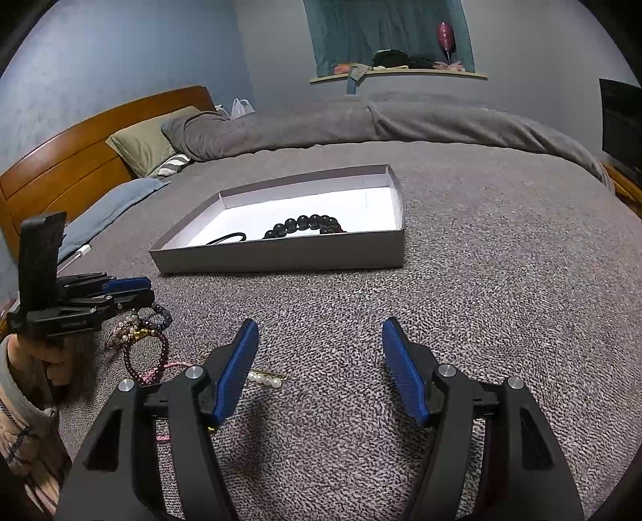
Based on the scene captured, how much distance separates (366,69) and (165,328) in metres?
2.38

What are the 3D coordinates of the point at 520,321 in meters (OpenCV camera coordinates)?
(0.136, 0.039, 0.121)

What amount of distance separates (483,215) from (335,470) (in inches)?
11.12

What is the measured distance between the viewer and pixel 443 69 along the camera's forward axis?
1547mm

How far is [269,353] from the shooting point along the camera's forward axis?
0.15 m

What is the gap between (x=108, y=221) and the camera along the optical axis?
0.65 meters

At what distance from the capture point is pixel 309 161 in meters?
0.57

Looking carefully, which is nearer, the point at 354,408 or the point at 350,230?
the point at 354,408

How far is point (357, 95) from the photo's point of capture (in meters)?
1.07

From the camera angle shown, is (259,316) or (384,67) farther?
(384,67)

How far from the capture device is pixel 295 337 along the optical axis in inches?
6.25

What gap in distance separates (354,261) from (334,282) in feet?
0.08

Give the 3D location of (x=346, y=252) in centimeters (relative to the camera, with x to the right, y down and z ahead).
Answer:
(2.3, -0.8, 20.0)

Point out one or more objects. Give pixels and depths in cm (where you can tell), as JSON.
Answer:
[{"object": "grey blanket", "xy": [482, 301], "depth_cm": 14.5}, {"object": "pearl hair clip", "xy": [264, 379], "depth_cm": 13.4}, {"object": "wooden headboard", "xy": [59, 168]}, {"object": "dark red bead bracelet", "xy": [146, 357]}, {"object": "grey tray", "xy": [280, 257], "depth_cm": 21.6}, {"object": "black bead bracelet", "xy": [304, 227]}]

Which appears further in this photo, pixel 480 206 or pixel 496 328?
pixel 480 206

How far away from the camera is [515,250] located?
176 mm

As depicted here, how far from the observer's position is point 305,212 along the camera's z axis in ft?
1.07

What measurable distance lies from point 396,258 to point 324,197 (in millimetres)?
195
